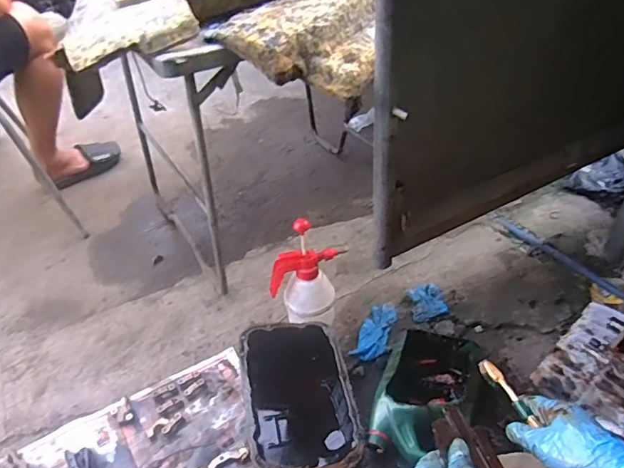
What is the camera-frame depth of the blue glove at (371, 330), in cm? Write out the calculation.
Opposite edges: (388, 304), (364, 363)
Physical size across the line of sight ≈ 15.4 cm
Size in pixels = √((388 - 364)² + (363 - 304)²) = 64 px
Focal length ≈ 500 px
Distance from the camera = focal length · physical size / size in pixels = 500 · 15.4 / 64 = 120.3 cm
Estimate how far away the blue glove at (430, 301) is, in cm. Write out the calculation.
Opposite edges: (423, 284), (433, 321)
Physical size across the line of sight ≈ 9.7 cm
Size in pixels = √((433 - 423)² + (321 - 284)²) = 38 px
Distance from the camera = focal length · physical size / size in pixels = 500 · 9.7 / 38 = 127.6 cm
